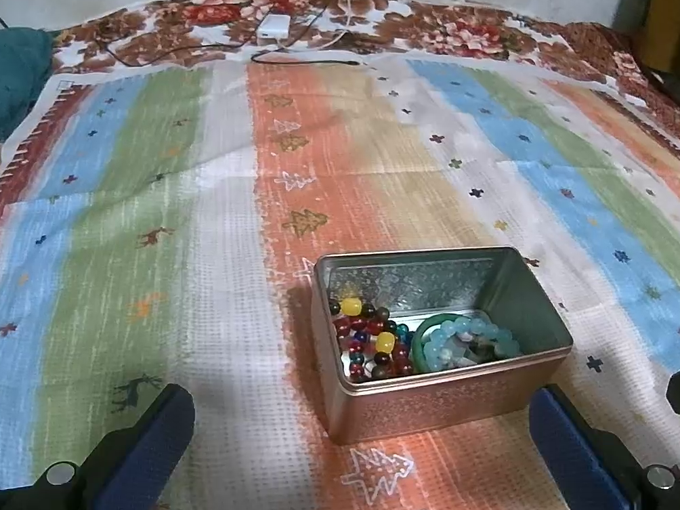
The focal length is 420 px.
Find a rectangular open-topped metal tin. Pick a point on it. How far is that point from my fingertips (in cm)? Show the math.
Where the fingertips would meet: at (360, 383), depth: about 13.1 cm
Rectangular open-topped metal tin: at (490, 281), depth: about 29.5 cm
Ahead = object depth - fingertip depth = 29.5 - 13.1 = 16.4 cm
Right of the fingertips: about 9.5 cm
Down from the fingertips: about -3.0 cm
Total distance = sqrt(ahead^2 + right^2 + down^2) = sqrt(16.4^2 + 9.5^2 + (-3.0)^2) = 19.2 cm
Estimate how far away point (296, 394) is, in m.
0.25
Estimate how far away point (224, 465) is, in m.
0.21
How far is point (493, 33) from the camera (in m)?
0.93
